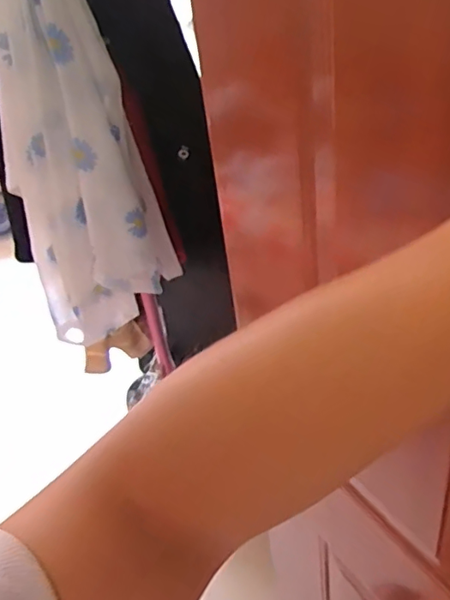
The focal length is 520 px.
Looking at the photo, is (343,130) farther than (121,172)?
No

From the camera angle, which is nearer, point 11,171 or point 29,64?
point 29,64

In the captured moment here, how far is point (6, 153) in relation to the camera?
0.868 m

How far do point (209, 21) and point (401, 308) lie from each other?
33.7cm

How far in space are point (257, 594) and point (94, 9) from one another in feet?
4.120

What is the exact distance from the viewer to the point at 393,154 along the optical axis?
301 mm

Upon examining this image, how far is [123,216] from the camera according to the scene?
2.855 ft

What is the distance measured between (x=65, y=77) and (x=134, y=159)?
0.563 ft

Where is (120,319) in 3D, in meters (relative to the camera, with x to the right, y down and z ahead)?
(-0.199, 0.029, 1.040)

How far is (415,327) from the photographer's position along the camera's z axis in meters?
0.209

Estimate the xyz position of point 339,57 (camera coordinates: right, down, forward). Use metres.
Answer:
(0.072, -0.155, 0.308)

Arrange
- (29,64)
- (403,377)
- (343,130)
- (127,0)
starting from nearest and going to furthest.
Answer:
(403,377) → (343,130) → (29,64) → (127,0)

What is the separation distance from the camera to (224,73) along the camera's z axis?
0.461 metres

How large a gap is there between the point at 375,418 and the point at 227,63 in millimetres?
360

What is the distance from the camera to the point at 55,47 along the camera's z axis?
2.362 feet

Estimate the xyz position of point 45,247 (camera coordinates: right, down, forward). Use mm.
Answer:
(-306, -97, 918)

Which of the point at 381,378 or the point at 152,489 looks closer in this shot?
the point at 381,378

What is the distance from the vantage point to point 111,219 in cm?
86.1

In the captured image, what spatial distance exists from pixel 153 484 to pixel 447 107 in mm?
240

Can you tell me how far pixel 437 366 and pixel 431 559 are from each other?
0.374 meters

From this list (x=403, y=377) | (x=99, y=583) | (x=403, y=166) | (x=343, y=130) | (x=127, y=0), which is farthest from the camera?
(x=127, y=0)

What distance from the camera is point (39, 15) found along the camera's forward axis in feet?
2.292

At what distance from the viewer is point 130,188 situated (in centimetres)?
85.9
